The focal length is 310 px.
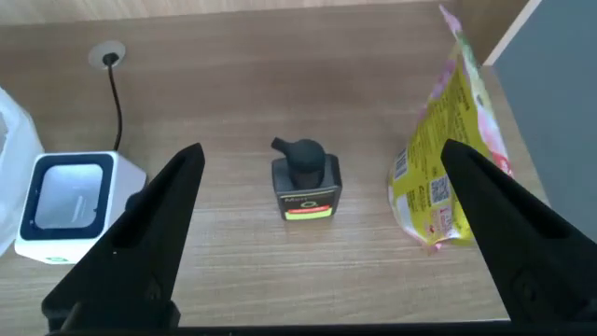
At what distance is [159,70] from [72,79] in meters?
0.135

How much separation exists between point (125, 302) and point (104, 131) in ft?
1.478

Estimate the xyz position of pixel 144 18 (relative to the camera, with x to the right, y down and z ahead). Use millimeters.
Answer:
(-263, -255, 518)

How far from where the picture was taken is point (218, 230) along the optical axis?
0.375m

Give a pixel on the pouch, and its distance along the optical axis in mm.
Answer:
[427,172], 300 mm

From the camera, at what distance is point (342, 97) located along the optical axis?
18.27 inches

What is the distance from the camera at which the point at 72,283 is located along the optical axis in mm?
67

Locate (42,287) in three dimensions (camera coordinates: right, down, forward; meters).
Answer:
(-0.289, 0.138, 0.342)

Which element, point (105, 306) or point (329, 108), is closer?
point (105, 306)

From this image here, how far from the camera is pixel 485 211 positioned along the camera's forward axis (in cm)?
9.3

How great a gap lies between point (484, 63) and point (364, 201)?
0.308m

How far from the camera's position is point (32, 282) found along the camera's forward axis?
1.129 feet

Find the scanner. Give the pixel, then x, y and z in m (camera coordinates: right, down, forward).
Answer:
(69, 202), at (-0.245, 0.038, 0.324)

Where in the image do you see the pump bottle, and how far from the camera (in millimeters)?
[306, 182], 265 millimeters

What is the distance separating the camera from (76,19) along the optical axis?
1.683 feet

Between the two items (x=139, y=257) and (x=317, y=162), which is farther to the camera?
(x=317, y=162)

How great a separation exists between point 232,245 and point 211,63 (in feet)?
0.966

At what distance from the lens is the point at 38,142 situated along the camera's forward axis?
0.348 metres

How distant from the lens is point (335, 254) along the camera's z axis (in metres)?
0.368

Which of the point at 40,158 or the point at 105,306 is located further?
the point at 40,158
